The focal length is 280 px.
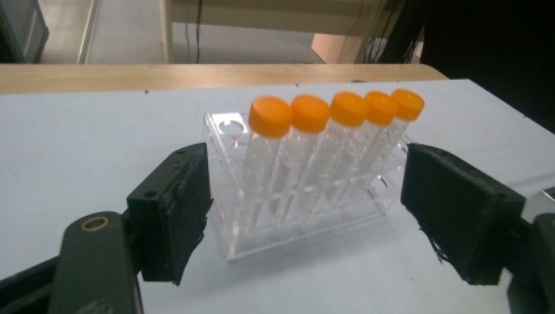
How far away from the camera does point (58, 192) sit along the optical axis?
212 mm

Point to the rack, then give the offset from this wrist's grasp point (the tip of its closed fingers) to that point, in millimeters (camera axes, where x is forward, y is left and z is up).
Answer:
[308, 190], offset (78, -11, -16)

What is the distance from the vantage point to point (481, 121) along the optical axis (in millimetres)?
444

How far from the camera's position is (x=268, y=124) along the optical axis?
0.136 m

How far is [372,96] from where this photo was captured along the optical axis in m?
0.166

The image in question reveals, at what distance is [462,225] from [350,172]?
11.8 cm

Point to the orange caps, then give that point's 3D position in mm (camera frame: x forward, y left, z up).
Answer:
(340,109), at (153, -35, 25)

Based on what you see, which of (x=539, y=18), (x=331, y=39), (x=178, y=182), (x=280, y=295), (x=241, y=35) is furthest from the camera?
(x=241, y=35)

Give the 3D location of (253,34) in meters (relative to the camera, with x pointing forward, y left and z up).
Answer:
(2.264, 0.181, 0.974)

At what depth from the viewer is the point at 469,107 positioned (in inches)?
18.48

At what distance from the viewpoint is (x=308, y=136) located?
148 millimetres

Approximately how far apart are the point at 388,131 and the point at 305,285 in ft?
0.394

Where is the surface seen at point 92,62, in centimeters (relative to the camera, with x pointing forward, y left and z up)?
(156.6, 102.3, 52.5)

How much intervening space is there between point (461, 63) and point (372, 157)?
1290 millimetres

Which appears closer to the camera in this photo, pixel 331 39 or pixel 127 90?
pixel 127 90

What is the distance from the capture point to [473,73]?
1.147 meters

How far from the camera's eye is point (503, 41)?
3.370ft

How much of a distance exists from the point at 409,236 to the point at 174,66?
0.377 meters

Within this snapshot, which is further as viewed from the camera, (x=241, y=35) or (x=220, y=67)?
(x=241, y=35)
